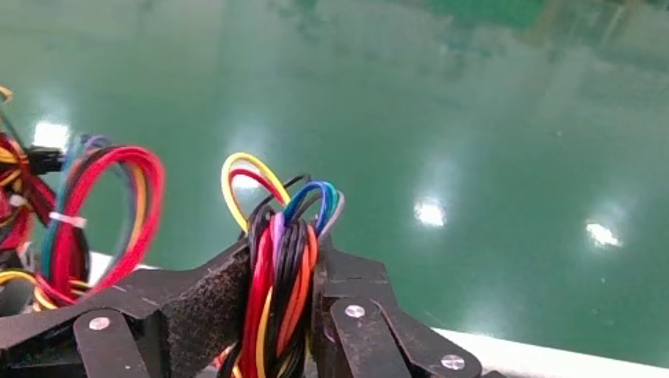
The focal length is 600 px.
[INFO] additional distance point <537, 0> beyond point <439, 205>: 2.19 meters.
[INFO] nearest to cam (point <457, 307>|point <478, 33>): Point <457, 307>.
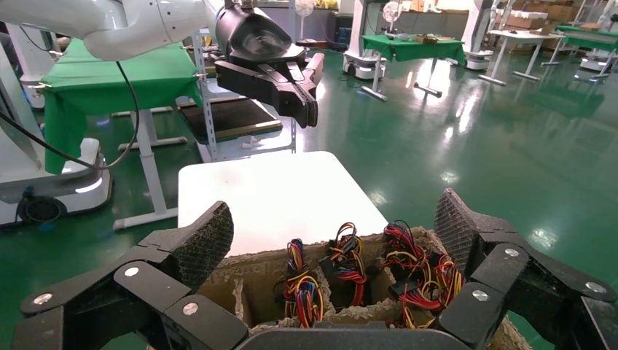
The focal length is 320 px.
[INFO] additional distance point <541, 74> beyond point <94, 67>: 3.24 meters.
[INFO] nearest to cam (point <493, 118>|point <557, 167>): Point <557, 167>.
